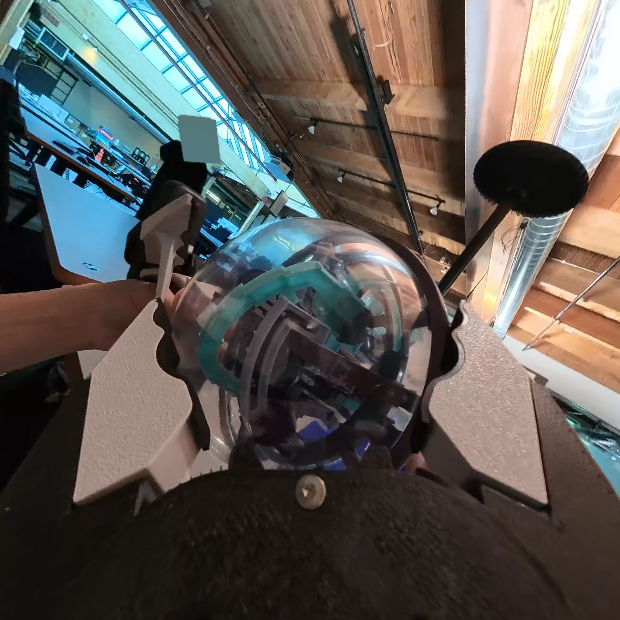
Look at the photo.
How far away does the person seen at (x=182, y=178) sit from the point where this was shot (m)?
0.25 m
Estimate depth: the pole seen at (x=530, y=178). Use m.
1.01 m
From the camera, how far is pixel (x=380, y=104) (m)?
2.79 m
